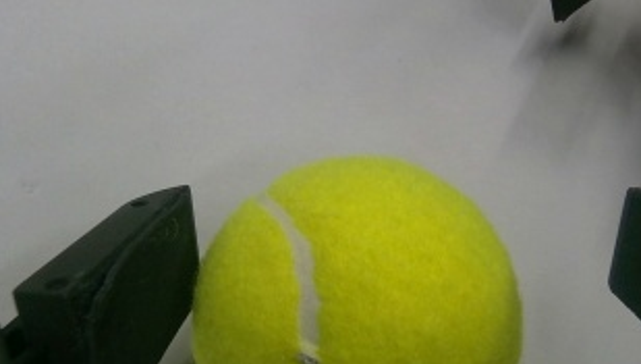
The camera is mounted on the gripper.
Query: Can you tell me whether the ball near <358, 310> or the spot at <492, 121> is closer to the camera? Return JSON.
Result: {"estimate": "ball near <358, 310>"}
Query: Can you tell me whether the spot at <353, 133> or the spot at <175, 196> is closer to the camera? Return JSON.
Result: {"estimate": "spot at <175, 196>"}
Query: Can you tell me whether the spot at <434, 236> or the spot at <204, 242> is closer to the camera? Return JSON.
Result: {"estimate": "spot at <434, 236>"}
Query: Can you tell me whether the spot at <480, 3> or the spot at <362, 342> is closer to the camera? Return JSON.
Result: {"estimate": "spot at <362, 342>"}
